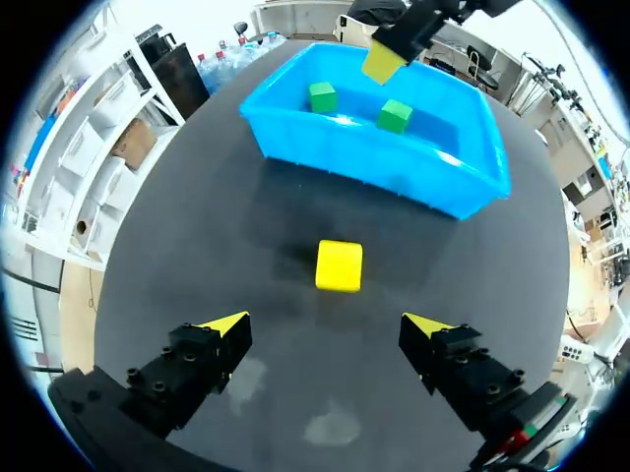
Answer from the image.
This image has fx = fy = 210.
The loose yellow cube is at a depth of 14.0 cm.
The breadth of the loose yellow cube is about 3.0 cm.
